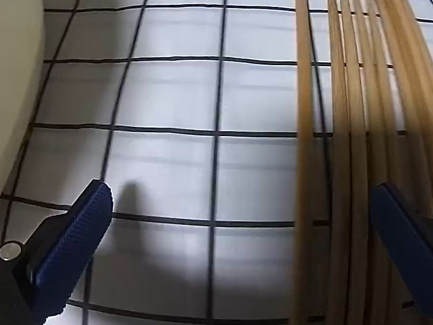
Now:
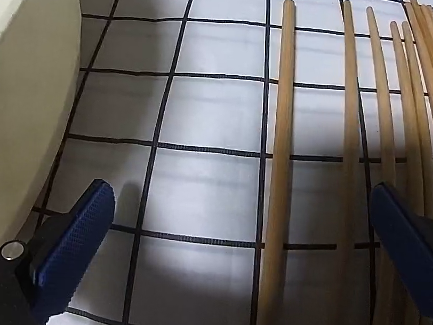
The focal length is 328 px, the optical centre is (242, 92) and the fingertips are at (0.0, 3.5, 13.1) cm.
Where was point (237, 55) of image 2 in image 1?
[193, 37]
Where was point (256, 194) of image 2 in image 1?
[210, 172]
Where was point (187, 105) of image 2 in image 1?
[143, 89]
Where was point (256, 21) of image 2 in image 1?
[214, 3]
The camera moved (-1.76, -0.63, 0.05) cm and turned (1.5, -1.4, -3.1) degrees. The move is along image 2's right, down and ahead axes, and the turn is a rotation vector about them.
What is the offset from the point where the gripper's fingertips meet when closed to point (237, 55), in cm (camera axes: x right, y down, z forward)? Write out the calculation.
Match in image 1: (193, 37)
Lens distortion: small
With the camera's turn undone = (193, 37) rotated by (-1.5, 1.4, 3.1) degrees = (204, 44)
Parallax in x = 204 - 237 = -33 px
Pixels from centre = 204 - 242 = -38 px
Depth = (focal length × move right - pixels from centre × move ahead) / parallax = (328 × (-1.76) - (-38) × 0.05) / (-33) = (-577.28 - (-1.9)) / (-33) = -575.38 / (-33) = 17.4 cm
Right of the camera = (x - centre x) × depth / focal length = (237 - 242) × 17.4 / 328 = -0.3 cm
Down from the camera = (y - centre y) × depth / focal length = (55 - 92) × 17.4 / 328 = -2.0 cm
From the fingertips = (right, down, depth) - fingertips = (-0.3, -2.0, 17.4) - (0.0, 3.5, 13.1) = (-0.3, -5.5, 4.3) cm
Would closing now pinch that exact spot? no
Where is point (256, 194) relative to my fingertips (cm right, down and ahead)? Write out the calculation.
Match in image 1: (210, 172)
Lens distortion: small
With the camera's turn undone = (210, 172) rotated by (-1.5, 1.4, 3.1) degrees = (213, 179)
Parallax in x = 213 - 256 = -43 px
Pixels from centre = 213 - 242 = -29 px
Depth = (focal length × move right - pixels from centre × move ahead) / parallax = (328 × (-1.76) - (-29) × 0.05) / (-43) = (-577.28 - (-1.45)) / (-43) = -575.83 / (-43) = 13.4 cm
Right of the camera = (x - centre x) × depth / focal length = (256 - 242) × 13.4 / 328 = 0.6 cm
Down from the camera = (y - centre y) × depth / focal length = (194 - 92) × 13.4 / 328 = 4.2 cm
From the fingertips = (right, down, depth) - fingertips = (0.6, 4.2, 13.4) - (0.0, 3.5, 13.1) = (0.6, 0.7, 0.3) cm
Would closing now pinch that exact spot? yes
